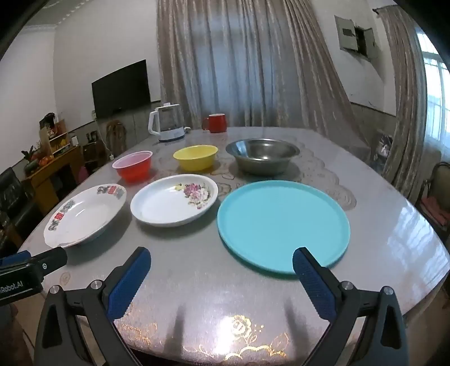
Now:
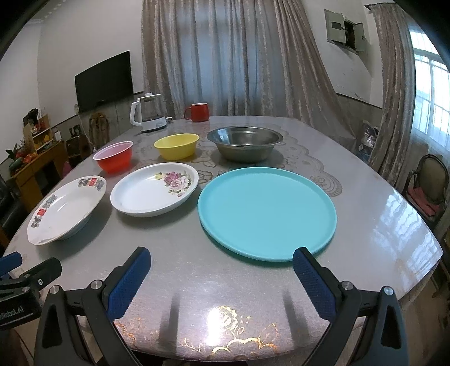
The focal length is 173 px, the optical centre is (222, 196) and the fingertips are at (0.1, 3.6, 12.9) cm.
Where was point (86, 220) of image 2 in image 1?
[105, 227]
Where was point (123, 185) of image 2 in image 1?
[143, 195]
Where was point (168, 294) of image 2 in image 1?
[184, 301]
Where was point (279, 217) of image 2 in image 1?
[295, 231]
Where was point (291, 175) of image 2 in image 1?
[307, 188]
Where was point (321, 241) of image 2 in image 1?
[335, 255]
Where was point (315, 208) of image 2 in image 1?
[330, 222]
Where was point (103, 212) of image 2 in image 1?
[122, 220]
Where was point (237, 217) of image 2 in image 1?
[254, 230]
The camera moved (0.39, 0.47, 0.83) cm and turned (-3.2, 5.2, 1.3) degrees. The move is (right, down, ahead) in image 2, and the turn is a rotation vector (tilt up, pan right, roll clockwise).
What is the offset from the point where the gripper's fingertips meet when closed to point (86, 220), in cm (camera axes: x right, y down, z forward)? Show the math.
Match in image 1: (105, 227)
Lens distortion: too large to triangulate
Depth ≈ 20.5 cm
Right of the camera ≈ -21.0 cm
Down from the camera ≈ 3.7 cm
From the fingertips = (right, down, depth) − fingertips = (-21.0, 3.7, 20.5) − (0.1, 3.6, 12.9) = (-21.1, 0.1, 7.6) cm
Between the fingers? no
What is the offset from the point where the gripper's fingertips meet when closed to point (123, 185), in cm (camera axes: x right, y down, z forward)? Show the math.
Match in image 1: (143, 195)
Lens distortion: too large to triangulate
Depth ≈ 26.9 cm
Right of the camera ≈ -17.3 cm
Down from the camera ≈ -1.9 cm
From the fingertips = (right, down, depth) − fingertips = (-17.3, -1.9, 26.9) − (0.1, 3.6, 12.9) = (-17.4, -5.5, 14.0) cm
Between the fingers? no
